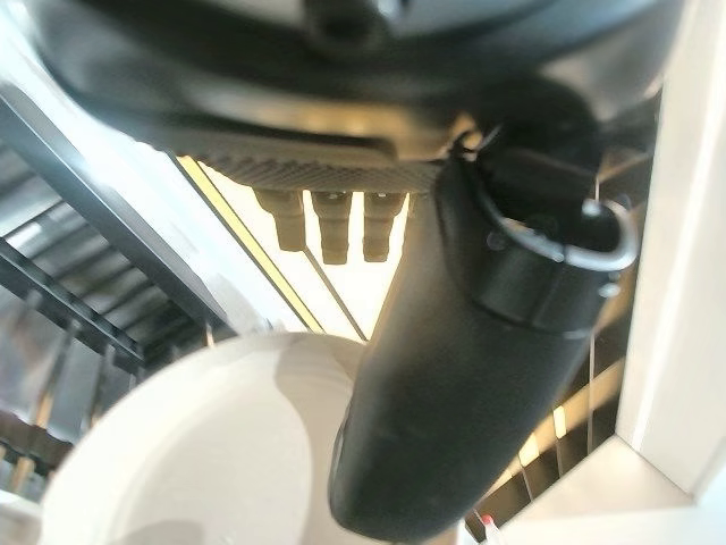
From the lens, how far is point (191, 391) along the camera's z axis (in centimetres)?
23.7

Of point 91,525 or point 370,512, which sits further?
point 91,525

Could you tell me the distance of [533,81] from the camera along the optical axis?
0.162 feet

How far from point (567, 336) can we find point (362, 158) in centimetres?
4.7

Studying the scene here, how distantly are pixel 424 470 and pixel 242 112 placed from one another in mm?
76

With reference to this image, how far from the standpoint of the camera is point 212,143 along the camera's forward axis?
0.060 m

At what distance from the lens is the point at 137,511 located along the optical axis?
191mm

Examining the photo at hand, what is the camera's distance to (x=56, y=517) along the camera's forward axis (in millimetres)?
170

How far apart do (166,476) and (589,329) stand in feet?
0.797

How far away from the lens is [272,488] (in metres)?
0.196

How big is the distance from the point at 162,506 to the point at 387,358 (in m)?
0.206

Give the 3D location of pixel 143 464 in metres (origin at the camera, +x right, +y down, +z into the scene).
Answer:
(-0.142, 0.106, 0.207)

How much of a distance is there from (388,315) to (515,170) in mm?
34

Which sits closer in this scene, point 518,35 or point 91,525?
point 518,35

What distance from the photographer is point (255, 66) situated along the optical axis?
4.8 centimetres

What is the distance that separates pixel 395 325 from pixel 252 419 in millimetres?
198

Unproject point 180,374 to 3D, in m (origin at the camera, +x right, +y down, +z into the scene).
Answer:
(-0.137, 0.060, 0.239)

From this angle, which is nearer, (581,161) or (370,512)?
(581,161)

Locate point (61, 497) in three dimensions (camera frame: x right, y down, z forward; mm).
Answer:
(-167, 111, 179)

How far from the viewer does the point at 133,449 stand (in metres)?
0.211

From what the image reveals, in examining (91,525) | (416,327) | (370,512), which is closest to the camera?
(416,327)

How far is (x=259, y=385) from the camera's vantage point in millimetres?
244

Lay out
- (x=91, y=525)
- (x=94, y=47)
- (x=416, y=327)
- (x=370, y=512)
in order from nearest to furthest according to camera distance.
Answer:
(x=94, y=47), (x=416, y=327), (x=370, y=512), (x=91, y=525)
